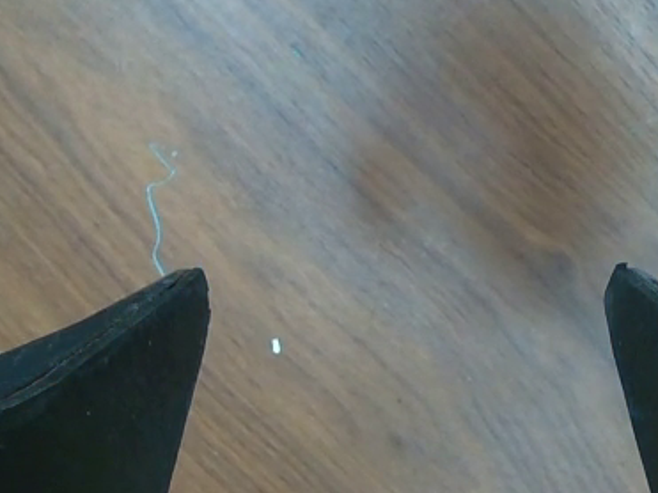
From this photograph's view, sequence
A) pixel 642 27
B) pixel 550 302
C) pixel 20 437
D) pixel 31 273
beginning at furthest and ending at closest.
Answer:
pixel 31 273
pixel 550 302
pixel 642 27
pixel 20 437

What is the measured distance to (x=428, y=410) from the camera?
23.4 cm

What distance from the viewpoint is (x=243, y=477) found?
26.4cm

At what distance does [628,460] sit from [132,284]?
0.578 ft

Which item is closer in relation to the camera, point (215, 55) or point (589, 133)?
point (589, 133)

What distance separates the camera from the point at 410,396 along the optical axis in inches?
9.22

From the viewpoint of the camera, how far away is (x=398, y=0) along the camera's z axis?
0.20 m

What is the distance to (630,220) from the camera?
19.6 centimetres

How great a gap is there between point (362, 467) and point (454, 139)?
0.12m

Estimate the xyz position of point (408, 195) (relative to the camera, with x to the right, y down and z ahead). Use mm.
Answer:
(25, -16, 214)

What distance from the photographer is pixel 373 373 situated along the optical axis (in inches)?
9.28

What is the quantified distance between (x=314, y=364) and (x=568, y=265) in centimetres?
9.1

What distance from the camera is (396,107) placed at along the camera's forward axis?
0.677 ft

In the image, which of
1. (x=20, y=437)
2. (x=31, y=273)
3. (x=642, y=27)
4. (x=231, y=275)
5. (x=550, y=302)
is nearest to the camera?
(x=20, y=437)

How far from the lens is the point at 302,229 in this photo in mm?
227

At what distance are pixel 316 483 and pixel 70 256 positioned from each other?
0.12m

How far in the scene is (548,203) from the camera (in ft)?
0.66

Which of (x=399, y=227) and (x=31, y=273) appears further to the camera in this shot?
(x=31, y=273)

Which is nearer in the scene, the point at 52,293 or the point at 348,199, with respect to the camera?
the point at 348,199

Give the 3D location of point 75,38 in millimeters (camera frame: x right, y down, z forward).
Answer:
(-81, -67, 230)

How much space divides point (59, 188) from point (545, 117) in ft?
0.54

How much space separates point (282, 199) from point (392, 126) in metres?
0.04

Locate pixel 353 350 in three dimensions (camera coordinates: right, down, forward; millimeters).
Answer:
(9, 34, 235)
